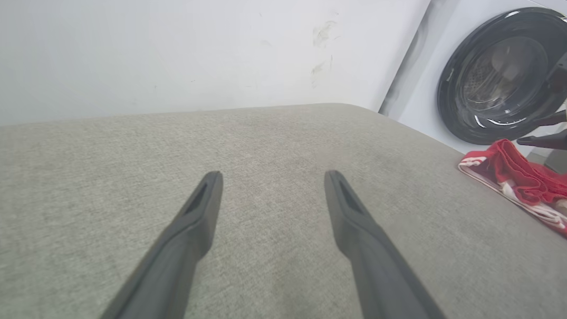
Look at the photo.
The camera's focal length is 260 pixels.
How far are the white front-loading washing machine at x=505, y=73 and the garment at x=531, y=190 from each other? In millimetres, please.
867 millimetres or so.
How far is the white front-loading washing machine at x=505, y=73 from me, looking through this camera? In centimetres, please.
Estimated at 92.4 centimetres.
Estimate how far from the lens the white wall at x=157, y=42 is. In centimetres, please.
The camera is 42.7 centimetres from the white wall at x=157, y=42.
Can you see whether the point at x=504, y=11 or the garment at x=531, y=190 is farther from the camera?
The more distant is the point at x=504, y=11.
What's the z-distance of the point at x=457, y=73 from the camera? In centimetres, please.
About 87.7 centimetres from the camera.
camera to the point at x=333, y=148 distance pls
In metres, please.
It's about 0.309 metres away.
